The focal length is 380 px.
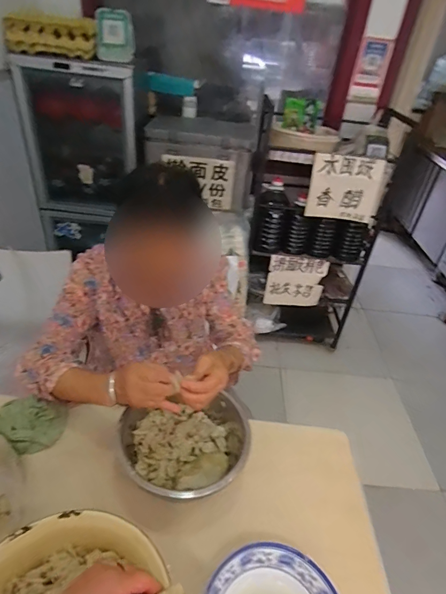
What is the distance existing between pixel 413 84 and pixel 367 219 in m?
0.599

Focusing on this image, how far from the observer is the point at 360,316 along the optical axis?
266.0 centimetres

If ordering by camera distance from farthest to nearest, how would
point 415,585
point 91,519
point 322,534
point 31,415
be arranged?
point 415,585, point 31,415, point 322,534, point 91,519

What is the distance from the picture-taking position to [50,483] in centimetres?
69.2

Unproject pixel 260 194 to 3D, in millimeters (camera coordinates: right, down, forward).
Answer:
(163, -452, 1647)

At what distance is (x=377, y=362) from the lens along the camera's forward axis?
8.639ft

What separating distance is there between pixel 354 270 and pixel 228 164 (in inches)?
42.73

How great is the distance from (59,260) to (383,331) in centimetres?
218.3

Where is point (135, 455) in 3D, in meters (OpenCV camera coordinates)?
(-0.165, 0.298, 0.703)

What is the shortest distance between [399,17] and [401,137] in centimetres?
46.4

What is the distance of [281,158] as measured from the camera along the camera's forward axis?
1.501 metres

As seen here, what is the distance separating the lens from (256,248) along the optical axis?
1.756m

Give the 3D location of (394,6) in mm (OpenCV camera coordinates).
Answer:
(658, -1112, 1436)

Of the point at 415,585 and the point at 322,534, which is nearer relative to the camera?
the point at 322,534

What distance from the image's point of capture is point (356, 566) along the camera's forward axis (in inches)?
24.04

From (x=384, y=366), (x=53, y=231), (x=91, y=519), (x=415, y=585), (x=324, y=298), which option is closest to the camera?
(x=91, y=519)

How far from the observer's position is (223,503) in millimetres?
670

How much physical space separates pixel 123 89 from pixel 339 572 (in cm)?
149.7

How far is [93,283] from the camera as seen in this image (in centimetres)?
85.9

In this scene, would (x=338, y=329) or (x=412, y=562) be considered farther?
(x=338, y=329)

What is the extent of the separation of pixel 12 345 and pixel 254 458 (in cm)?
103.2

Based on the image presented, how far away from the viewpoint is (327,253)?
1.782m

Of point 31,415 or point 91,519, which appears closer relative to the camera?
point 91,519
